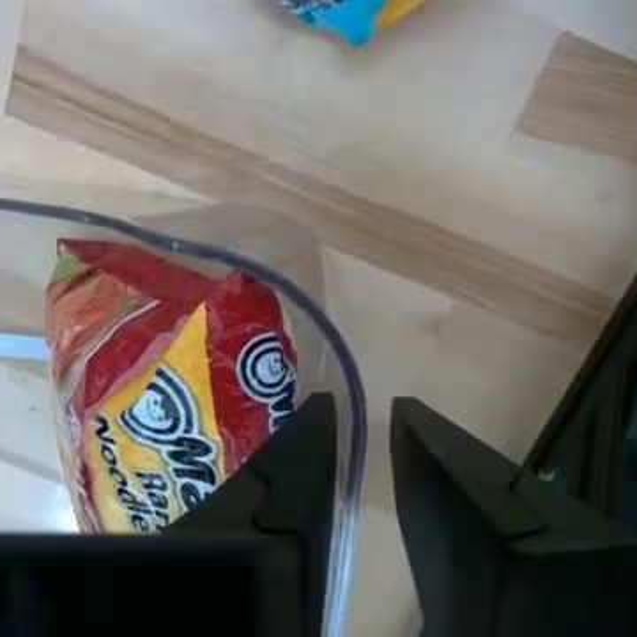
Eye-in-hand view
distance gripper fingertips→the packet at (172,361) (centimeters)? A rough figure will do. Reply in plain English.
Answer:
I'd put it at 4 centimetres.
